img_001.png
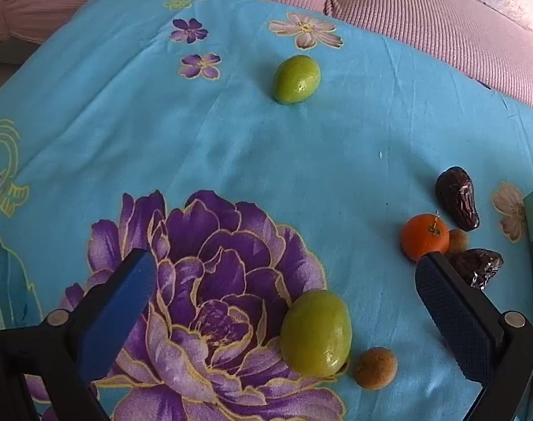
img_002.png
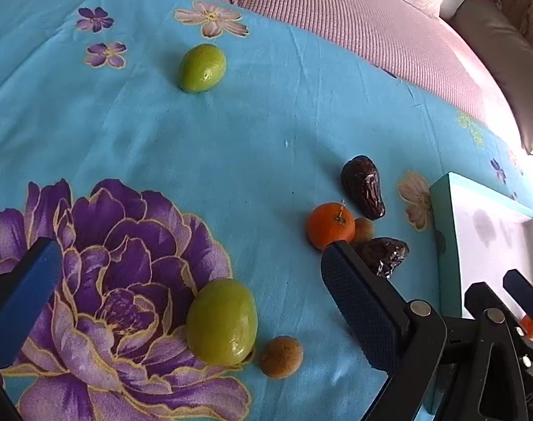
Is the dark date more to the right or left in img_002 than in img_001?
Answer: left
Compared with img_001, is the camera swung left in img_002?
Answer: no
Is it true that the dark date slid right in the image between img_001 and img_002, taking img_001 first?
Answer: no
